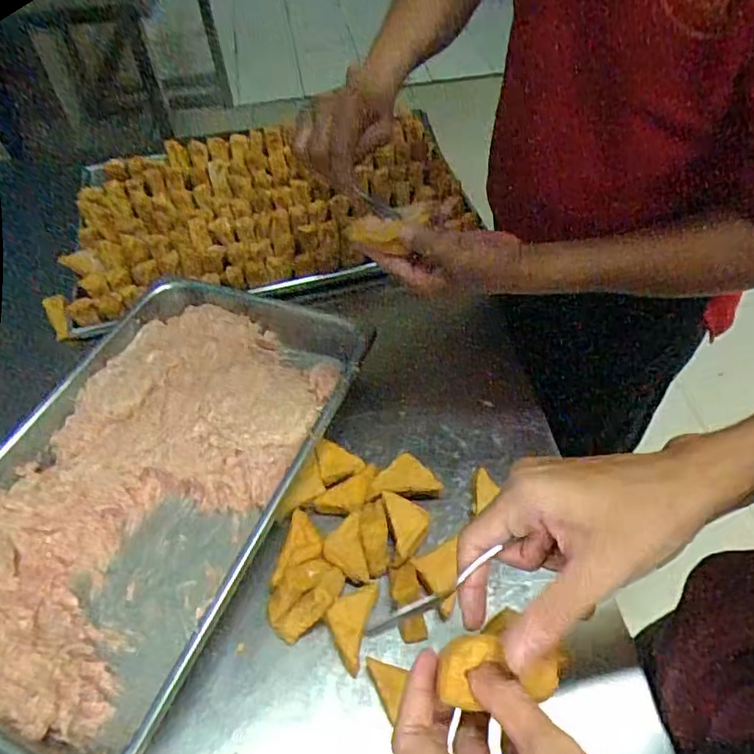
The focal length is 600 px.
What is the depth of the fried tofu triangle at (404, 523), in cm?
62.4
